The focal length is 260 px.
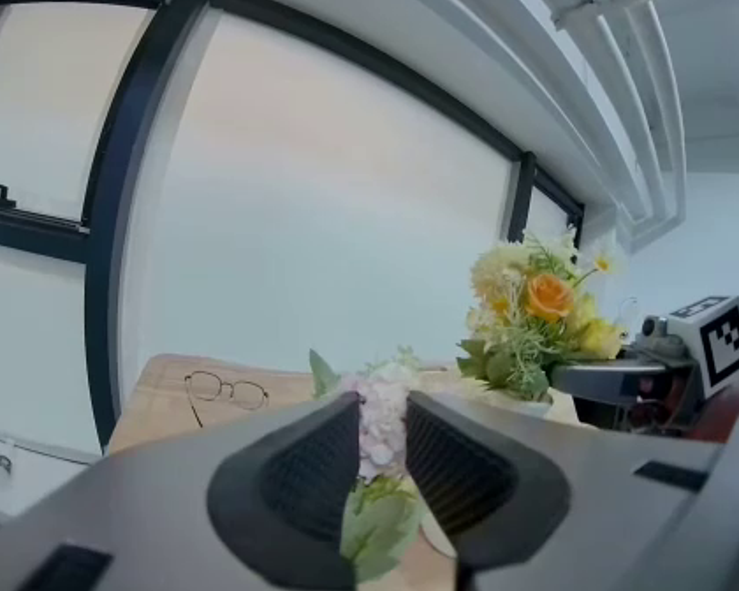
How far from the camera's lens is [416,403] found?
105 mm

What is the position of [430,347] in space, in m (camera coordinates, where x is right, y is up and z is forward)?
(0.287, -0.250, 1.245)

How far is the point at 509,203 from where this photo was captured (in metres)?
1.264

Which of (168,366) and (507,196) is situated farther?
(507,196)

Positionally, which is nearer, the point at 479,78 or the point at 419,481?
the point at 419,481

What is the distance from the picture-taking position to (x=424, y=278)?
3.692 ft

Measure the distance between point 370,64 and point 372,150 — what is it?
0.320 metres

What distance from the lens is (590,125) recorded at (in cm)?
96.8

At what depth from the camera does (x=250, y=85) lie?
0.625 metres

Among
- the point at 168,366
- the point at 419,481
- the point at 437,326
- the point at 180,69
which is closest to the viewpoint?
the point at 419,481

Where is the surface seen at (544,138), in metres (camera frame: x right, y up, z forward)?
(0.829, 0.723, 0.971)

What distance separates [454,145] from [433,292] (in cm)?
67.4

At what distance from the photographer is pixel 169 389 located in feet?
1.222

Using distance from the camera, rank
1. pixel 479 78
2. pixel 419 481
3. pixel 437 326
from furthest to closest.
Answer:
pixel 437 326, pixel 479 78, pixel 419 481

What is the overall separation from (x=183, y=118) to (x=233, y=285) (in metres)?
0.527

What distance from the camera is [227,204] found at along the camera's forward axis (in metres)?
0.706

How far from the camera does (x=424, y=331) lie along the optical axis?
1.202 meters

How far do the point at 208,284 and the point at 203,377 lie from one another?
396mm

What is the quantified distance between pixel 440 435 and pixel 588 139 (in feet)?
5.671

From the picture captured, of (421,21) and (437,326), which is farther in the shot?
(437,326)

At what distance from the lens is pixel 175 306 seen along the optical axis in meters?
0.708

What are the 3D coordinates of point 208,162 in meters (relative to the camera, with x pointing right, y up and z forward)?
(-0.475, 0.376, 0.647)

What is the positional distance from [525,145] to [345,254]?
1.083 metres
